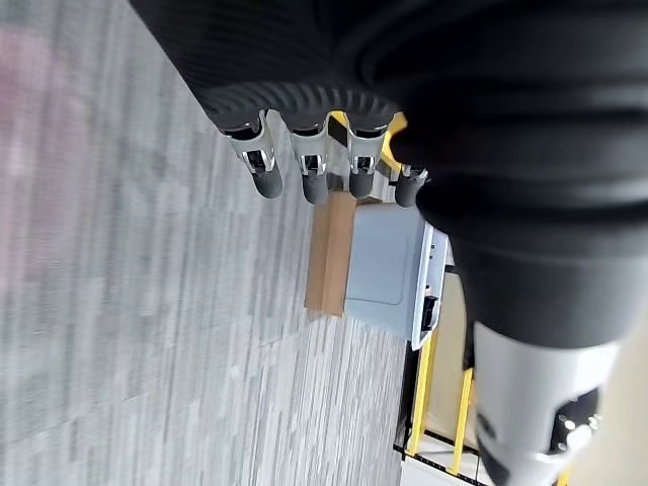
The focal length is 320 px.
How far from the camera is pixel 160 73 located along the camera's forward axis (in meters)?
0.484

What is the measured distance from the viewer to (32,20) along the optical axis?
1.146ft

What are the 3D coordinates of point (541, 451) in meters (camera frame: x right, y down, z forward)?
(0.045, 0.041, 0.068)

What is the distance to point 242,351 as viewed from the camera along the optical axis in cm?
77.3

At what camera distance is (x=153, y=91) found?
481mm

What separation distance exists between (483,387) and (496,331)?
17 mm

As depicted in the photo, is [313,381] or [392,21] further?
[313,381]

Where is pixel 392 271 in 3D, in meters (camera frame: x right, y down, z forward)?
(0.154, 0.027, 0.797)

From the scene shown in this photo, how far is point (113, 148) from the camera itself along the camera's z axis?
453 mm

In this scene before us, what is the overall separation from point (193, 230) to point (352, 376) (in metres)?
1.052

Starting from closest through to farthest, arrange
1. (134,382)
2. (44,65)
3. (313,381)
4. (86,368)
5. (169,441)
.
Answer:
(44,65) → (86,368) → (134,382) → (169,441) → (313,381)

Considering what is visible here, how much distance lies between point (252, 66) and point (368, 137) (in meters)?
0.078

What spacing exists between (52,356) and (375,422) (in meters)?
1.698

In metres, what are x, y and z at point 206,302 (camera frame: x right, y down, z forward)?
(-0.255, 0.084, 0.648)

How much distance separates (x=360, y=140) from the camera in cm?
14.8

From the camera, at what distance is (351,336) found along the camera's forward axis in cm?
131.0

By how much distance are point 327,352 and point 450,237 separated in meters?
1.141

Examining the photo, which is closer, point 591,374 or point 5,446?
point 591,374

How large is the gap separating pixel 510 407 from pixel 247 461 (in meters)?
0.991

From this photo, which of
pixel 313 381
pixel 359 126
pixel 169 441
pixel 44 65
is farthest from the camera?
pixel 313 381

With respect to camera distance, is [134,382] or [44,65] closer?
[44,65]

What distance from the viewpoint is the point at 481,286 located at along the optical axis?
64mm

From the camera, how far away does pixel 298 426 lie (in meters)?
1.068
